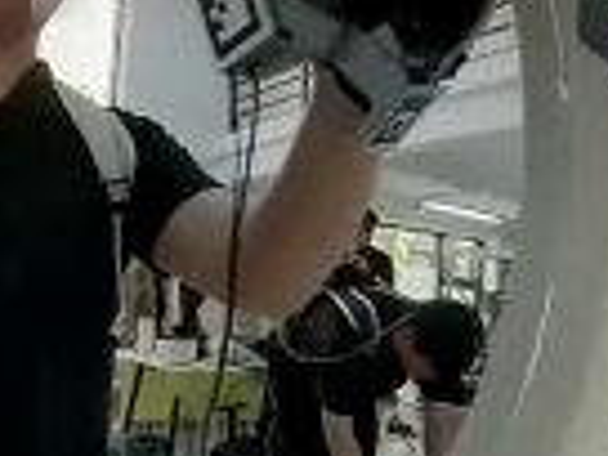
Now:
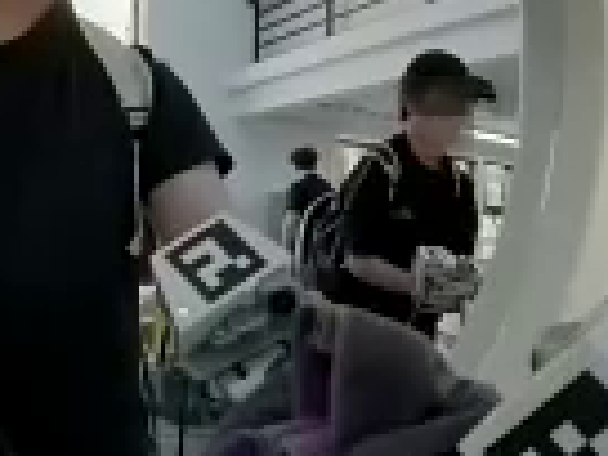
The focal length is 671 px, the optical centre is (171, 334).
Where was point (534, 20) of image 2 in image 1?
[535, 92]
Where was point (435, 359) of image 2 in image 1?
moved
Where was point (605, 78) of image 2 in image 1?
out of view
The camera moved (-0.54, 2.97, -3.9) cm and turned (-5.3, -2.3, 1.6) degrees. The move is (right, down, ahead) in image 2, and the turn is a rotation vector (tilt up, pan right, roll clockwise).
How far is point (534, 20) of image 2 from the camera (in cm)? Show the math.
Match in image 1: (535, 92)
Lens distortion: too large to triangulate
Estimated depth: about 37.0 cm
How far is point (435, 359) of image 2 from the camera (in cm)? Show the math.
Match in image 1: it moved, so can't triangulate
Estimated depth: about 32.7 cm
